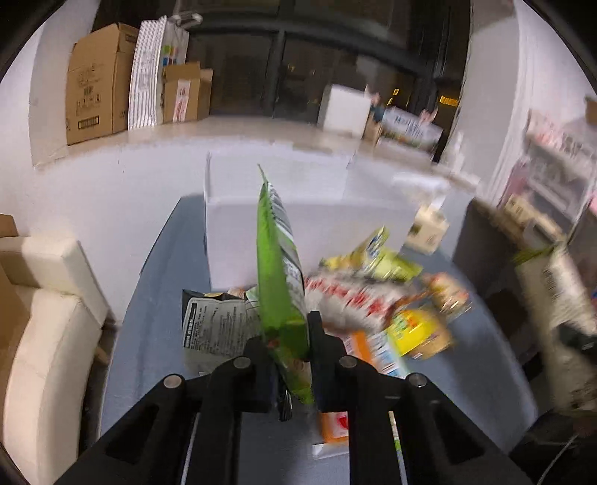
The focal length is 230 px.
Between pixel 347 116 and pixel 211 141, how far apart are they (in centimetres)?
56.3

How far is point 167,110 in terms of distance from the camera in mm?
558

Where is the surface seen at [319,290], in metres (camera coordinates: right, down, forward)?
(0.022, 0.028, 0.195)

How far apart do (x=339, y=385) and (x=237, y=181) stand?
1.291 ft

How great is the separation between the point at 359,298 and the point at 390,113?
79.4 centimetres

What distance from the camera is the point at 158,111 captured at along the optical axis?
529 mm

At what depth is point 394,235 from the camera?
313mm

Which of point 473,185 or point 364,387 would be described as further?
point 473,185

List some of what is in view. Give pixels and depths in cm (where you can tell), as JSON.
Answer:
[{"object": "green packet", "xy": [280, 284]}, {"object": "grey packet", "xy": [215, 325], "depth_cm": 15.7}, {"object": "orange packet", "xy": [336, 425], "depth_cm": 15.2}, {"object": "red-and-white packet", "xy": [347, 299], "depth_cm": 17.2}]

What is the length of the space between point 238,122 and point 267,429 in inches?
30.03

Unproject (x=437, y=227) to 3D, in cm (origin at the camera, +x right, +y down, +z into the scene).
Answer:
(28.4, -6.1, 39.1)

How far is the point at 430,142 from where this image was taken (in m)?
0.736

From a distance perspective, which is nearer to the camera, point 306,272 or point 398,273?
point 398,273

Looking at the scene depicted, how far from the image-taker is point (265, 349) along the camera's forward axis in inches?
3.34

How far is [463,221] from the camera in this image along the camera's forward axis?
2.072ft

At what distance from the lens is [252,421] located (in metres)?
0.162

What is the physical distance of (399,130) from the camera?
0.700 m
